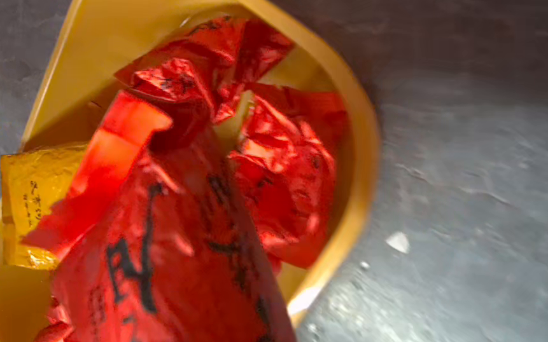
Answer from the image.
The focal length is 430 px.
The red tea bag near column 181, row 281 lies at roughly 2.6 in from the camera.
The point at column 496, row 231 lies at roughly 7.6 in from the camera.
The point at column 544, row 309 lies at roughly 7.5 in from the camera.
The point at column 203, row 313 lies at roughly 2.6 in from the camera.
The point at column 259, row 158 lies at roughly 7.5 in from the camera.
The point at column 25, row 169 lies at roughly 8.0 in from the camera.
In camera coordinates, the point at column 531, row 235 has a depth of 7.4 in.
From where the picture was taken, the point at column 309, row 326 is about 9.2 in away.
